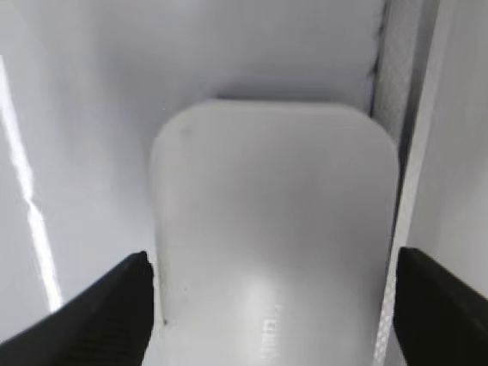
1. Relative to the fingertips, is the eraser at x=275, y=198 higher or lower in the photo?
higher
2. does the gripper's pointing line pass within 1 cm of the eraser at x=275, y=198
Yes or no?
no
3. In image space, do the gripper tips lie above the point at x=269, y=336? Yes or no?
yes
